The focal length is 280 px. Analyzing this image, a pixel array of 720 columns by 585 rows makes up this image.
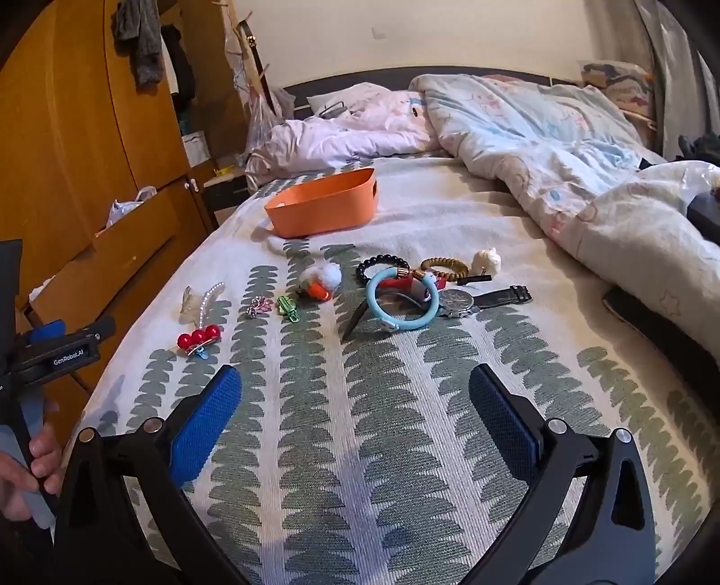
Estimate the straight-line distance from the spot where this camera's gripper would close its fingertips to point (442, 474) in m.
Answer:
0.09

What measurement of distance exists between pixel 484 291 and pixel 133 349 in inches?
18.04

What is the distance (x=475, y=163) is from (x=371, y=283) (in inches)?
19.84

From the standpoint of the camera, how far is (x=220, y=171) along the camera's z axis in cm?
148.7

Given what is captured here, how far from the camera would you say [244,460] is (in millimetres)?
175

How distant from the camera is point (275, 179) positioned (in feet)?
3.13

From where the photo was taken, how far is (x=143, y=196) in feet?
3.13

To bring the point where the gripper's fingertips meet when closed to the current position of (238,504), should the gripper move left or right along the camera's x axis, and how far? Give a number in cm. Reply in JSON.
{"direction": "left", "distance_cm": 8.6}

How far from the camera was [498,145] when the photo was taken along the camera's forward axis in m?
0.58

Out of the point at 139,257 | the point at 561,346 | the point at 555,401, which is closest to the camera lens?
the point at 555,401

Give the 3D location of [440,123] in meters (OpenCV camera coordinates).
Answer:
(0.292, -0.568, 0.809)

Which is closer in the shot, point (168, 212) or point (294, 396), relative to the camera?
point (294, 396)

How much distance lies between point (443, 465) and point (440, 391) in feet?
0.18

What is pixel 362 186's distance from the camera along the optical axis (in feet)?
1.36

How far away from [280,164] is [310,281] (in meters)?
0.74

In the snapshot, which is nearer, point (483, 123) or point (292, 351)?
point (292, 351)

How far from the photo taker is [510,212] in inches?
16.00

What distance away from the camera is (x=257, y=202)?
71.2cm

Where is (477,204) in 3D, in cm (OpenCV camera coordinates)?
(20.6, -14.3, 42.9)

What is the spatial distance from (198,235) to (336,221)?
55.86 inches

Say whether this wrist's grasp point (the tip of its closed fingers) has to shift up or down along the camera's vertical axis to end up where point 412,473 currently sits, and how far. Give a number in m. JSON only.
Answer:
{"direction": "down", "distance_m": 0.076}

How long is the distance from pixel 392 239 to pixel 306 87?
1.53 meters

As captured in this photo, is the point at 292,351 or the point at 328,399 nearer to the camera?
the point at 328,399

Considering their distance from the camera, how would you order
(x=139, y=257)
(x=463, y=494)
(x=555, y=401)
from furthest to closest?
(x=139, y=257) → (x=555, y=401) → (x=463, y=494)

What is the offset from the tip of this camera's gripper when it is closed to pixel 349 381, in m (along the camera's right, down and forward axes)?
(-0.006, 0.036, 0.083)

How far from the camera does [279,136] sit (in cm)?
85.9

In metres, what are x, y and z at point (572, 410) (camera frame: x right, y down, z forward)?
(0.156, 0.087, 0.141)
